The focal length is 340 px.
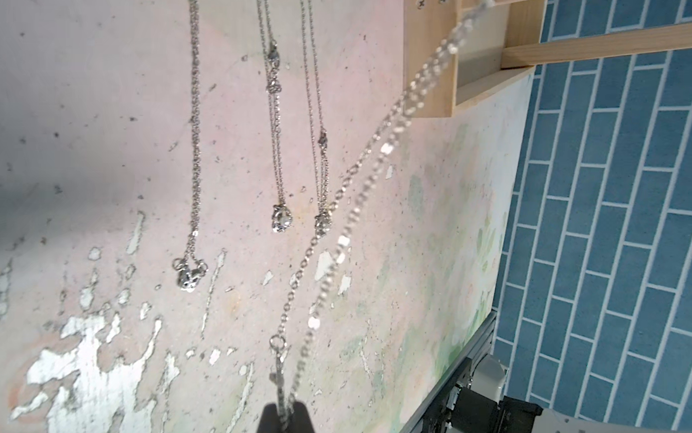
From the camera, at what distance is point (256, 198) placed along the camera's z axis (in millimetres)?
172

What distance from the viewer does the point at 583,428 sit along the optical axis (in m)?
0.46

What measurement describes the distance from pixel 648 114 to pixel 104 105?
82.5cm

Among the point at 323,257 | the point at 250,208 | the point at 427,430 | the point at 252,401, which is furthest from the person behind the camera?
the point at 427,430

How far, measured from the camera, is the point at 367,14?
0.738 ft

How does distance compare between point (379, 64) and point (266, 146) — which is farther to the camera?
point (379, 64)

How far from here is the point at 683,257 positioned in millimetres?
678

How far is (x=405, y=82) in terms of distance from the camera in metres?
0.28

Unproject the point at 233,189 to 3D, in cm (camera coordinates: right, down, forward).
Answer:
(-5.6, -1.2, 15.9)

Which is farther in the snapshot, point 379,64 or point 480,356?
point 480,356

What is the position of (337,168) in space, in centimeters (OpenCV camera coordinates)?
(-0.8, -2.9, 22.9)

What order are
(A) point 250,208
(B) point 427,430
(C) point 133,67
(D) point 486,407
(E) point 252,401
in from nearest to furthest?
(C) point 133,67 → (A) point 250,208 → (E) point 252,401 → (B) point 427,430 → (D) point 486,407

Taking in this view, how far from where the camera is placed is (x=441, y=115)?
27.7 cm

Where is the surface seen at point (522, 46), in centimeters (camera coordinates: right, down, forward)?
(22.0, -20.5, 48.4)

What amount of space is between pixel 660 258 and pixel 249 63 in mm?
799

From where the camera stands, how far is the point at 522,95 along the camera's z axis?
652mm

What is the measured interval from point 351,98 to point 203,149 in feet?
0.39

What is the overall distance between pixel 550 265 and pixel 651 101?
1.016 ft

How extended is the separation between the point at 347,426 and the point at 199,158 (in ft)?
0.90

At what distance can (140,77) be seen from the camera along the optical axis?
0.371 feet

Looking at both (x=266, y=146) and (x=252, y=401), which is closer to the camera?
(x=266, y=146)

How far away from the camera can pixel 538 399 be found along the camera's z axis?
32.56 inches

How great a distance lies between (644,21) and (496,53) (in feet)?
1.22
